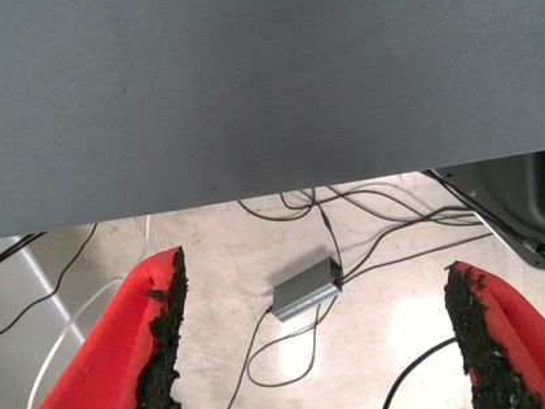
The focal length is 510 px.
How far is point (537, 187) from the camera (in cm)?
91.6
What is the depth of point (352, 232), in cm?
148.4
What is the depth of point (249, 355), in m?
1.783
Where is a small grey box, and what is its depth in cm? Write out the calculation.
Position in the image: (317, 284)
Edges: (274, 305), (341, 272)
Span in the image = √((341 - 274)² + (305 - 272)²) = 75 px
Real span ≈ 23.0 cm
Distance from the camera = focal length × real span / span in the image = 510 × 23.0 / 75 = 156.4 cm
